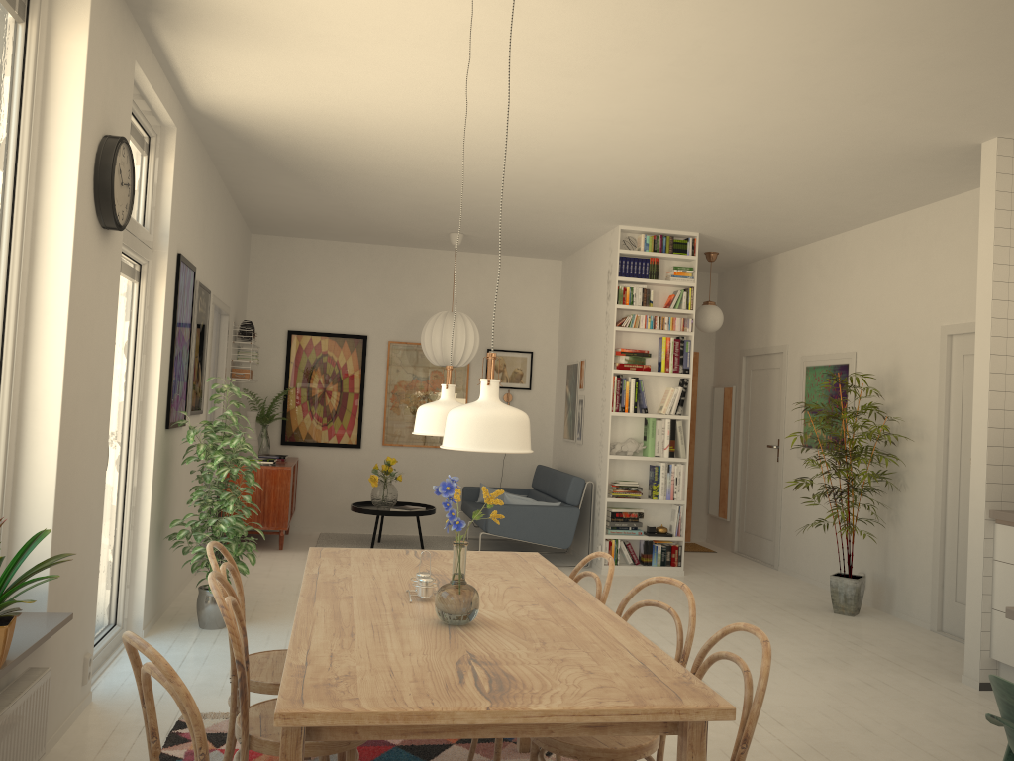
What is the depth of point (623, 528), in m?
7.391
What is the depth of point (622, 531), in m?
7.386
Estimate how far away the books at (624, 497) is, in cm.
738.4
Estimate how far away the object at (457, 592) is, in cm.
231.2
